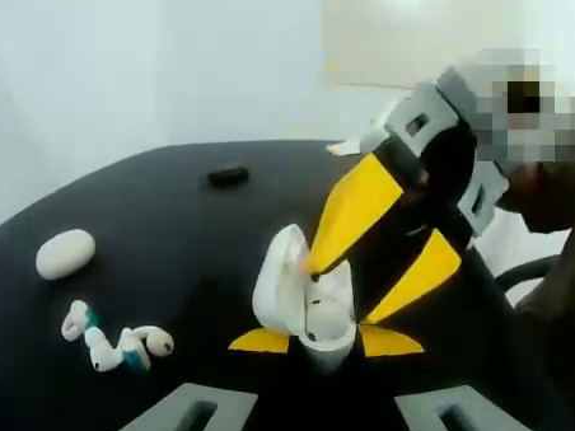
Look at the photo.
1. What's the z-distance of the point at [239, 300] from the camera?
6.0 in.
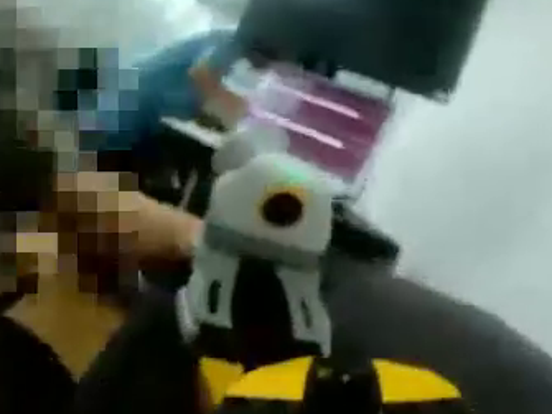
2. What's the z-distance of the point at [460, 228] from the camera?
39.2 in.
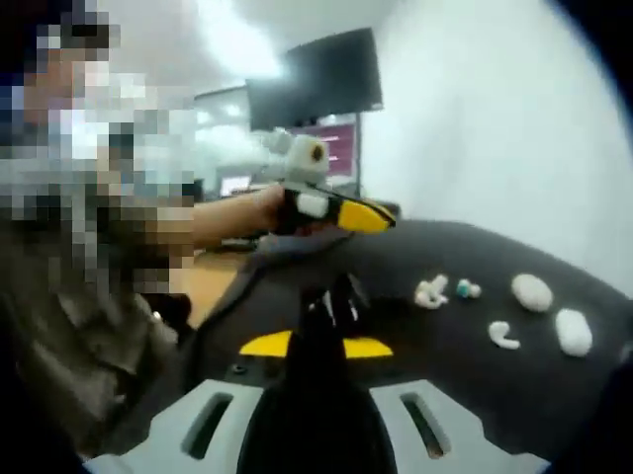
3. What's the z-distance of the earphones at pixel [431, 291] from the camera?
6.8 in.
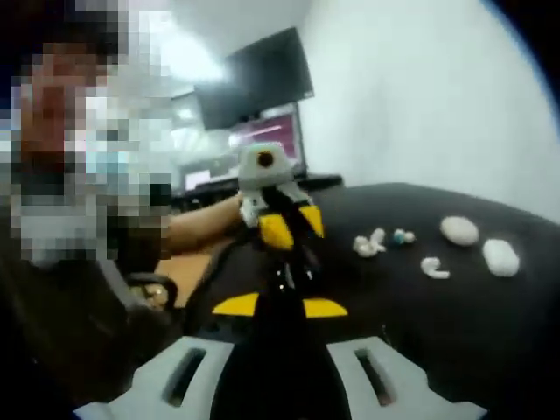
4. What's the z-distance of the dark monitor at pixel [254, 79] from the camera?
26.2 in.
